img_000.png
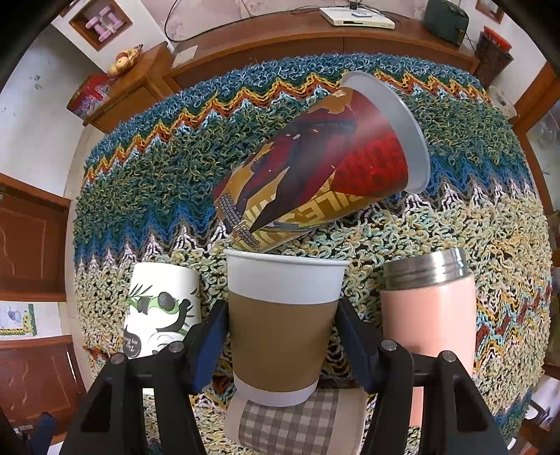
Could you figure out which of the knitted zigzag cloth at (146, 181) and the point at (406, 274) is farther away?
knitted zigzag cloth at (146, 181)
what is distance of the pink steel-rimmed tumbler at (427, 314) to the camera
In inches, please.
3.4
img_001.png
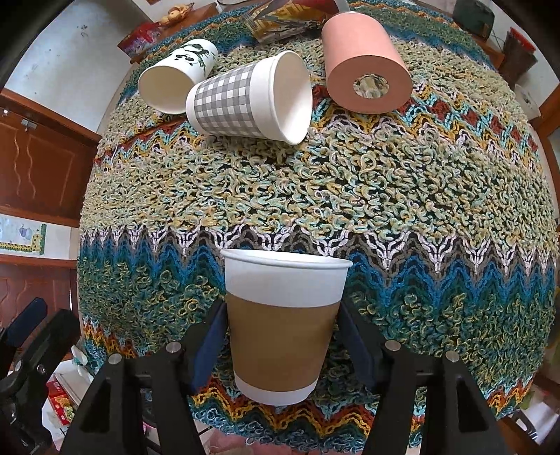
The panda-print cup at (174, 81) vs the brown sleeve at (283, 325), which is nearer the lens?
brown sleeve
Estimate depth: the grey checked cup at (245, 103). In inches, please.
4.3
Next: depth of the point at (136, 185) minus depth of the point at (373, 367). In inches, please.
5.2
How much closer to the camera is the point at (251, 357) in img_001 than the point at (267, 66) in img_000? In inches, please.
3.8
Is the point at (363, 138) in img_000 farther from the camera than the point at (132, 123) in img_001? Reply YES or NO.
NO
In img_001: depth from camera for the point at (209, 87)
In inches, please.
4.6
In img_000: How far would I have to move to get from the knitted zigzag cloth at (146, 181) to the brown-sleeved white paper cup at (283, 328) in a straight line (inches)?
8.2
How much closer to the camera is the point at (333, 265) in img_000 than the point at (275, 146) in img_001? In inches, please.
2.7
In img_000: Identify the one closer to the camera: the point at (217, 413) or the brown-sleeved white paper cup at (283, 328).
brown-sleeved white paper cup at (283, 328)
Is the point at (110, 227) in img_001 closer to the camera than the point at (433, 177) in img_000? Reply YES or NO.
NO
